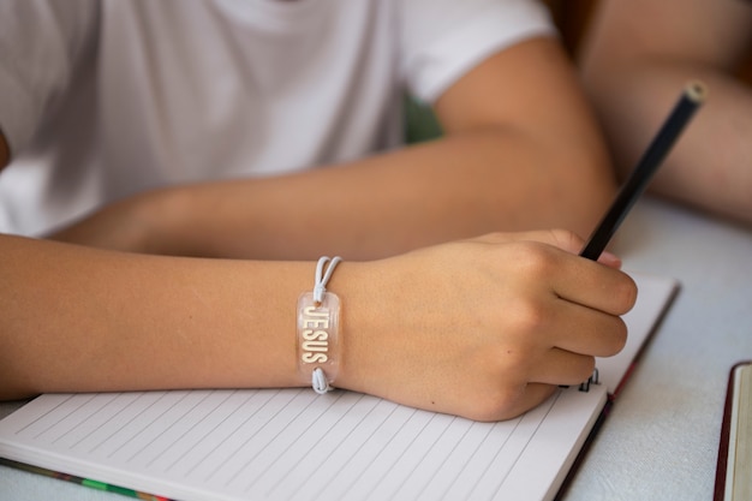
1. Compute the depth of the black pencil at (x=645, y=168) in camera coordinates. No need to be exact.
51 centimetres
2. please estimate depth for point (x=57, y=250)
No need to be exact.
58 centimetres
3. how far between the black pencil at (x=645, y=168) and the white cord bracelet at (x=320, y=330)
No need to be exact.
16 centimetres
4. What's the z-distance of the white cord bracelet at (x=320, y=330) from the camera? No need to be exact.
56 centimetres
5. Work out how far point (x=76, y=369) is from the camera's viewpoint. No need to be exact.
56 centimetres
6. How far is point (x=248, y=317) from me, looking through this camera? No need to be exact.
57 centimetres
